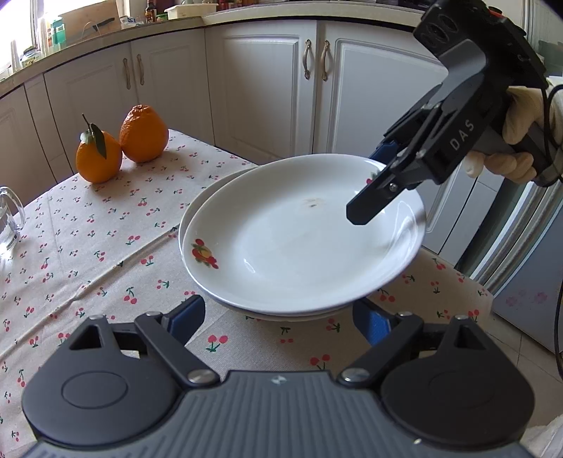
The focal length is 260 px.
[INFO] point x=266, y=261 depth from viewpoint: 18.2 cm
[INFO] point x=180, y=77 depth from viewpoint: 96.9 cm
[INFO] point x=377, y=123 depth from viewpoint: 71.0 cm
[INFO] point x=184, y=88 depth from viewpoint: 102.3 cm
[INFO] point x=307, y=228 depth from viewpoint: 20.0 cm
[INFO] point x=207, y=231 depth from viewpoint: 19.2 cm
